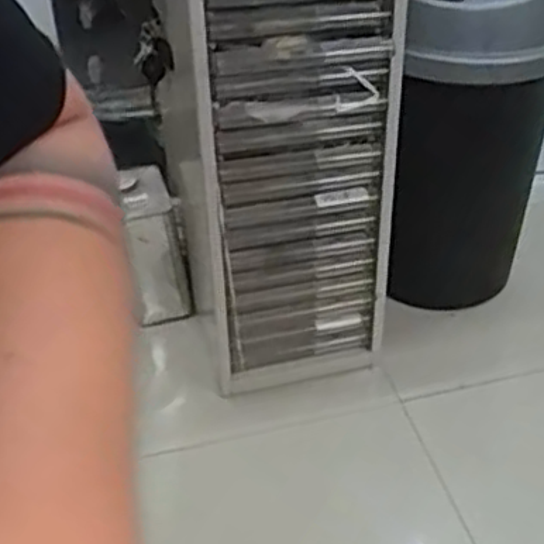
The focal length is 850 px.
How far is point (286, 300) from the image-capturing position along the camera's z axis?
135.3 cm

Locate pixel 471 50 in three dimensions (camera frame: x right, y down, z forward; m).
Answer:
(0.298, -0.332, 1.253)

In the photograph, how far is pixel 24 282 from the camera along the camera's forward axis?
0.30 meters

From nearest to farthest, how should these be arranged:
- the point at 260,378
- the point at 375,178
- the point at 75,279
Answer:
the point at 75,279
the point at 375,178
the point at 260,378

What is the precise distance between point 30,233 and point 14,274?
1.6 cm

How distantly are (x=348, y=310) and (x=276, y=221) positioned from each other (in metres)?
0.22

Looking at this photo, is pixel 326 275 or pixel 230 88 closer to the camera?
pixel 230 88

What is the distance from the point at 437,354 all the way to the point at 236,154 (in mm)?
608

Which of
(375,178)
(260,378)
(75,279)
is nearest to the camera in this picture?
(75,279)

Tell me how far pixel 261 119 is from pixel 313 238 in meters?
0.21

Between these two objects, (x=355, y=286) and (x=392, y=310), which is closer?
(x=355, y=286)

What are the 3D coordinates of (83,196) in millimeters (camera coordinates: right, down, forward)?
(-70, -28, 326)

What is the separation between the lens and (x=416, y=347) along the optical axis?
1548mm

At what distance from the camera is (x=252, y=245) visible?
1.29m

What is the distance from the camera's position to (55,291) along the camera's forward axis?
29.6 cm

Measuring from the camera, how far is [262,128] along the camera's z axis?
1.17 metres

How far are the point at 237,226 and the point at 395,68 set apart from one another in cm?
32.2

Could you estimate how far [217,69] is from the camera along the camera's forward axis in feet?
3.57

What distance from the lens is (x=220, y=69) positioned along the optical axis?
1.10 m

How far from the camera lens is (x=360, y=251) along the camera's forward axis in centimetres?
131.5

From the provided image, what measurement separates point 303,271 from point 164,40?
39.6 centimetres

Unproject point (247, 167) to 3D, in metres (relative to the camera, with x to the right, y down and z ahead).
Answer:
(-0.033, -0.146, 1.190)

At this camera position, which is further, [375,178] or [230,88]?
[375,178]
